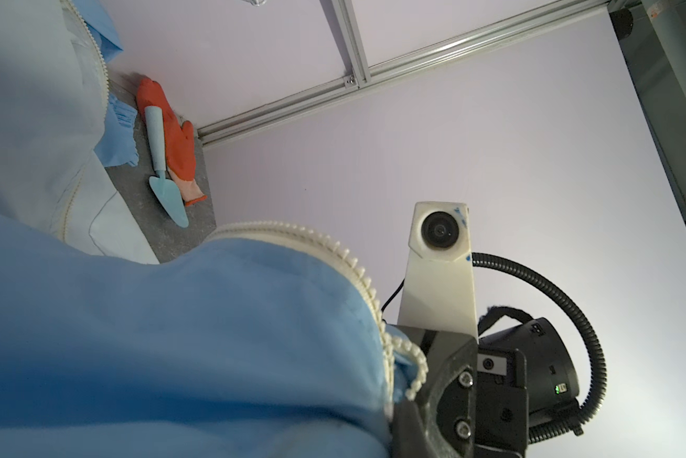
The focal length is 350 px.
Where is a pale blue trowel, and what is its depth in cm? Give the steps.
Pixel: (163, 187)
Edges: (146, 107), (173, 220)
Span in the image = sqrt((173 - 146)**2 + (220 - 107)**2) = 116 px
Actual span ~ 18.1 cm
Depth = focal length * actual span / span in the image = 350 * 18.1 / 116 = 54.6 cm
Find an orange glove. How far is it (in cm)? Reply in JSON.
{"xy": [181, 160], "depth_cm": 64.5}
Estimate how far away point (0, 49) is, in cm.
23.8
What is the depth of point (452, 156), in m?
0.760
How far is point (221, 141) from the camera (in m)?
0.822
